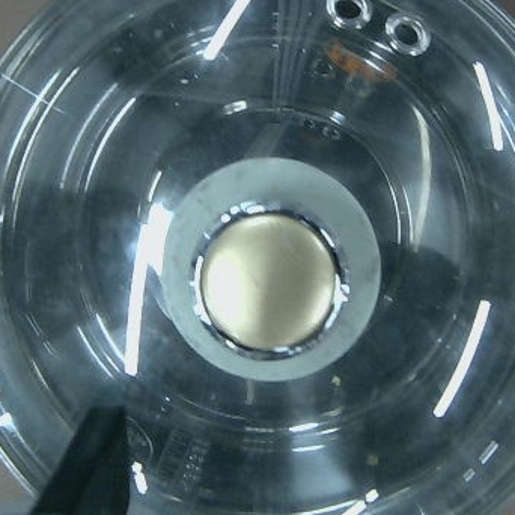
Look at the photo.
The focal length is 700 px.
| Image vertical correction to aim the fingers at the lid | up |
| the lid distance along gripper axis | 5 centimetres |
| the lid L/R of the fingertips | left |
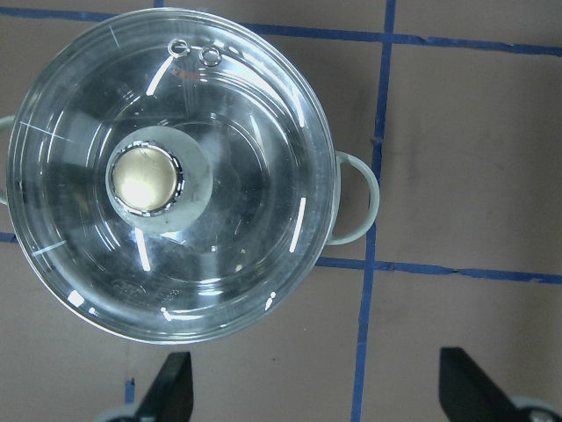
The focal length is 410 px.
| Image vertical correction to aim the fingers at the lid | up |
| the lid distance along gripper axis | 9 centimetres |
| the lid L/R of the fingertips | left |
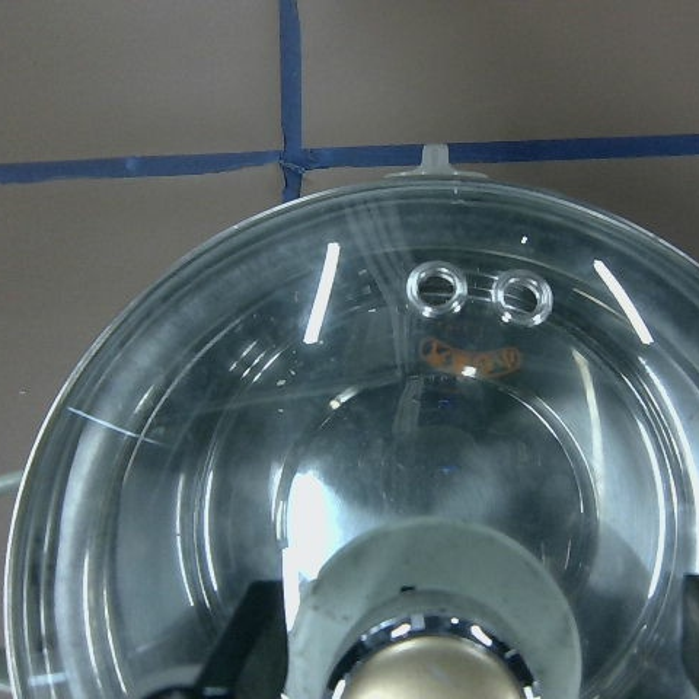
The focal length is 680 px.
| Image vertical correction to aim the fingers at the lid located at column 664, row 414 | up |
| the lid distance along gripper axis | 9 centimetres |
| the lid L/R of the fingertips | right |
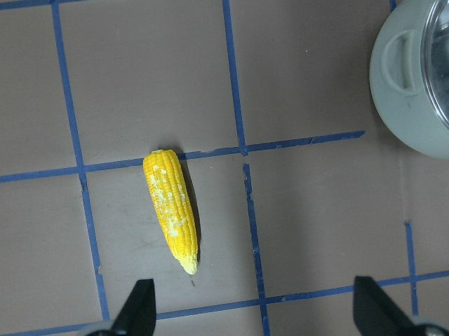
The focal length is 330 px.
| Image vertical correction to aim the fingers at the lid | up |
| the lid distance along gripper axis | 23 centimetres |
| the lid L/R of the fingertips | right |
